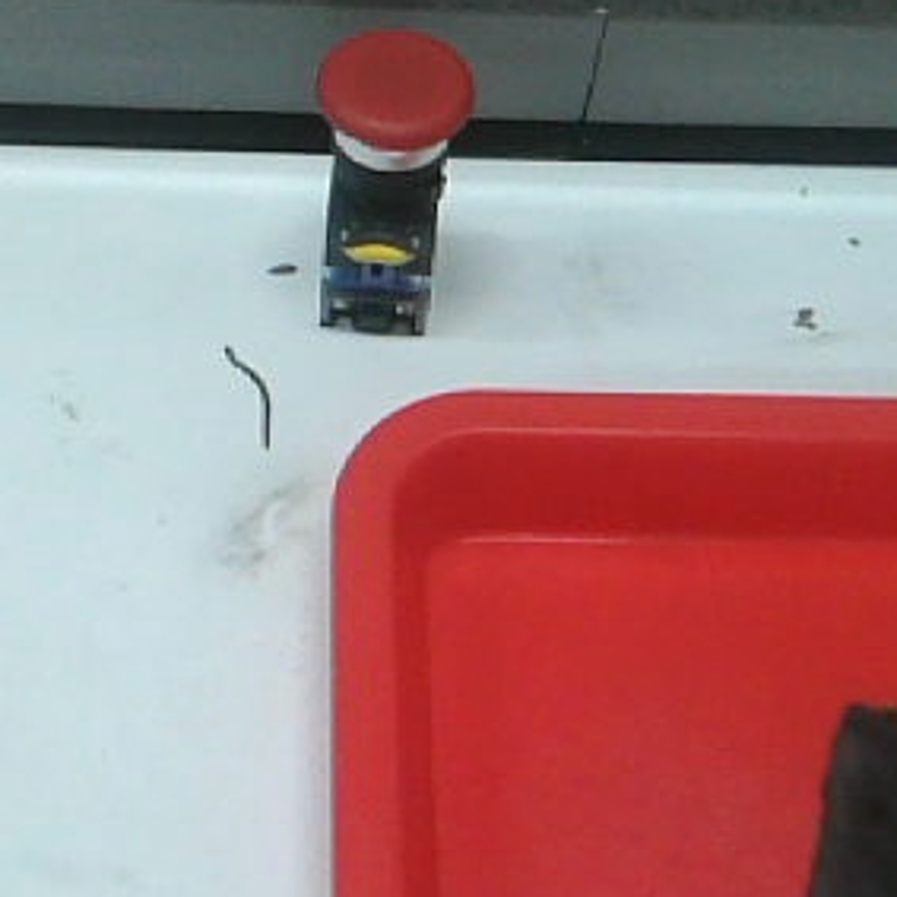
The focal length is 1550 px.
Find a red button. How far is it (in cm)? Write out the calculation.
Location: (391, 83)
Opposite edges: (318, 90), (473, 90)
Size in pixels = 473 - 318 = 155 px
Physical size ≈ 3.7 cm
Distance from the camera = focal length × physical size / size in pixels = 1550 × 3.7 / 155 = 37.0 cm
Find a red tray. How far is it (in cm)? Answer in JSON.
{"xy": [616, 606], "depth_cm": 37.4}
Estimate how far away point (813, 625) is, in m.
0.37
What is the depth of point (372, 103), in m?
0.37
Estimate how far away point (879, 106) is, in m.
0.47
